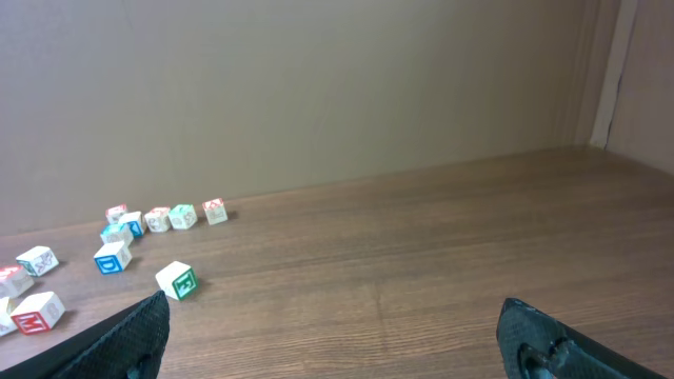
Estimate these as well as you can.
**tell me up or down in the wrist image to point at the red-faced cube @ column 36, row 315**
down

